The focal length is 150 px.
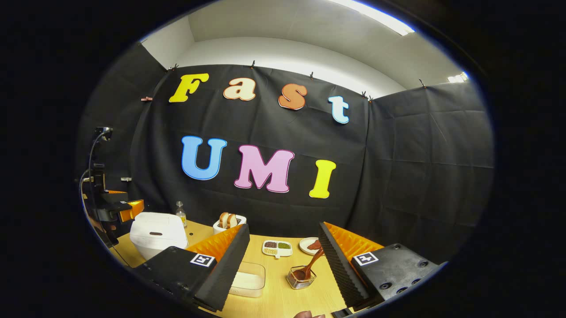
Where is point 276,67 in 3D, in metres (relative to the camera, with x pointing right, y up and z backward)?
(-0.066, 0.918, -0.956)

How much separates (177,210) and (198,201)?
0.673 ft

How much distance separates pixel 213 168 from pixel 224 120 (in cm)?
36.9

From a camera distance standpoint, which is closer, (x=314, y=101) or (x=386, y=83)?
(x=314, y=101)

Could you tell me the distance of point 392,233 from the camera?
1.970 feet

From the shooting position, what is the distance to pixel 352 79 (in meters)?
1.09

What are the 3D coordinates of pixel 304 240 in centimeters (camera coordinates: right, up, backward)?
(12.7, -53.6, -72.5)

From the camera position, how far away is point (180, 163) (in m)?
0.76

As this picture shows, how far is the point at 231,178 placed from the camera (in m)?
0.86

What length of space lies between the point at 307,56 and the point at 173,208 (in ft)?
6.25

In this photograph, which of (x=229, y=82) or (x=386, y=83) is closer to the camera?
(x=229, y=82)

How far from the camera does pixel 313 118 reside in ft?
3.11

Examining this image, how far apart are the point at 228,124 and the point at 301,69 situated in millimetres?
853

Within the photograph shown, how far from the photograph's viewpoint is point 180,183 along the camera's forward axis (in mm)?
760

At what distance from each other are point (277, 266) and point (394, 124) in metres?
1.26

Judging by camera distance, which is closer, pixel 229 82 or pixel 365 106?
pixel 229 82

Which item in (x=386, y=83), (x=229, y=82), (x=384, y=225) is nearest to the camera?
(x=384, y=225)

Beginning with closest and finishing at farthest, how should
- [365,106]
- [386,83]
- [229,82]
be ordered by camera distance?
1. [229,82]
2. [365,106]
3. [386,83]

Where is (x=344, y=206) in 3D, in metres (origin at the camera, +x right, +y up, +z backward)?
(0.474, -0.392, -0.981)

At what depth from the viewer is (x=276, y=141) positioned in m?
0.90

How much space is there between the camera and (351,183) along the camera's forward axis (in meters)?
0.99

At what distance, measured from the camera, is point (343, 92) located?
1.01 metres

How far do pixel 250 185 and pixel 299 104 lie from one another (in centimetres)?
72.1
